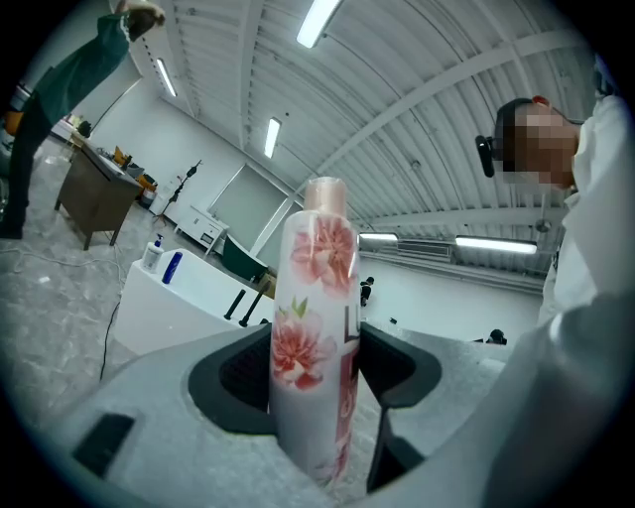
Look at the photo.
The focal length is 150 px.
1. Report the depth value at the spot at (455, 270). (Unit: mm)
The depth is 2389mm.
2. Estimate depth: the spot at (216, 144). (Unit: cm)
About 326.6cm from the camera.
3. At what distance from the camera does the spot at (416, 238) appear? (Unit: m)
The spot at (416, 238) sits about 3.050m away.
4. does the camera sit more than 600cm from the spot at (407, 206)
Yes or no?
no
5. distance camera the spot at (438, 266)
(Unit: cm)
I'd say 271.4cm.
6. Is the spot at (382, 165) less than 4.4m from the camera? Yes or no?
yes
